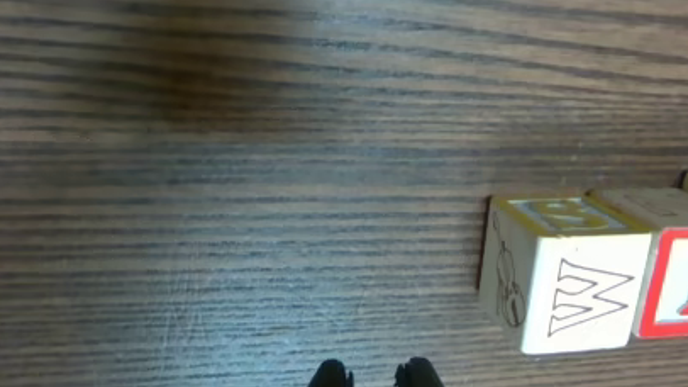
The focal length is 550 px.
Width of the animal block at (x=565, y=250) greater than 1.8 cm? yes
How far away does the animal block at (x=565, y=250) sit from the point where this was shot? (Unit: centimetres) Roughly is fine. around 12 cm
